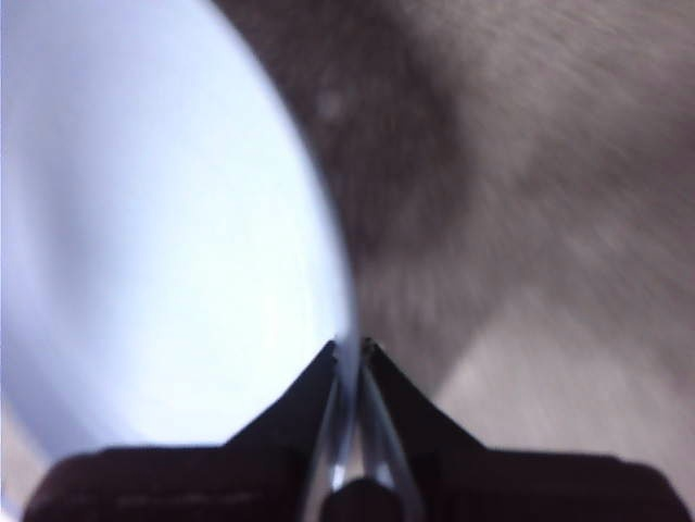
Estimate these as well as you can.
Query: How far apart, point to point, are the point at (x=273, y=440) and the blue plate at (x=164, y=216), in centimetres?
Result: 11
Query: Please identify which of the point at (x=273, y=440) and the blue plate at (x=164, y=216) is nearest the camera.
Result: point at (x=273, y=440)
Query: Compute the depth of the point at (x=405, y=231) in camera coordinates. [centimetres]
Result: 15
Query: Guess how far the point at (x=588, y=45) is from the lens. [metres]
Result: 0.12
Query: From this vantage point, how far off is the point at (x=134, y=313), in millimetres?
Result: 180
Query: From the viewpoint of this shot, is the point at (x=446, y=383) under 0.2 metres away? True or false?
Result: true
